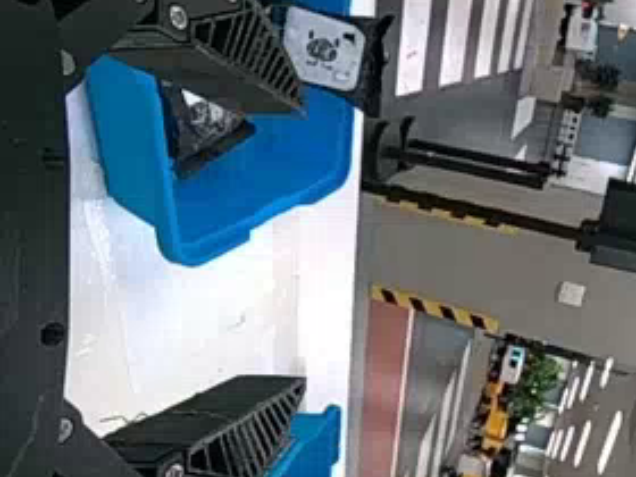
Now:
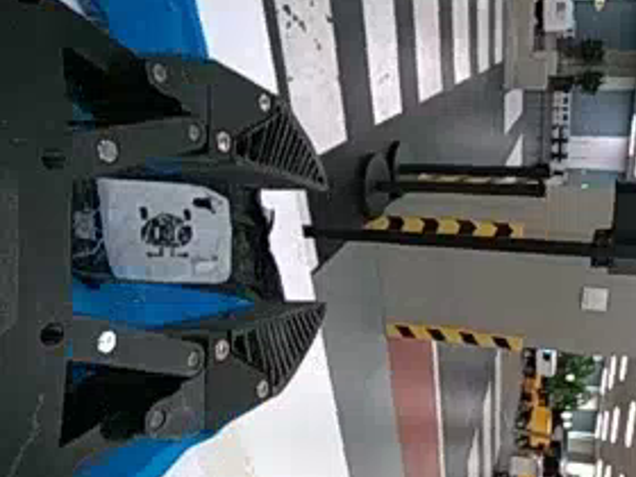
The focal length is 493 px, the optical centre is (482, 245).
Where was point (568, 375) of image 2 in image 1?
[531, 389]
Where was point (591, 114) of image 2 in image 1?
[597, 138]
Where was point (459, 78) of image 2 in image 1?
[479, 74]
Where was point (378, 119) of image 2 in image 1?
[399, 92]
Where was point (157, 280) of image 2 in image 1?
[312, 76]
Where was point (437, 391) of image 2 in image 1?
[405, 364]
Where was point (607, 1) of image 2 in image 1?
[630, 31]
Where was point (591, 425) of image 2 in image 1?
[544, 442]
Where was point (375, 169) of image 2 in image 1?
[389, 137]
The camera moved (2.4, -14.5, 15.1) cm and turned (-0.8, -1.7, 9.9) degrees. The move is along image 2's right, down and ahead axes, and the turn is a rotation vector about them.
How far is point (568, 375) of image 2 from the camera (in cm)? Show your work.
Same point in image 1: (531, 389)
Lens distortion: small
Without the rotation = (531, 389) rotated by (0.8, 1.7, -9.9) degrees = (569, 370)
Disparity in y = 370 - 375 = -5 px, too small to triangulate
Depth by eye ≈ 992.8 cm
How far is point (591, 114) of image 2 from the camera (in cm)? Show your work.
Same point in image 1: (597, 138)
Lens distortion: small
Without the rotation = (597, 138) rotated by (0.8, 1.7, -9.9) degrees = (592, 110)
Disparity in y = 110 - 114 = -4 px, too small to triangulate
Depth by eye ≈ 1114.4 cm
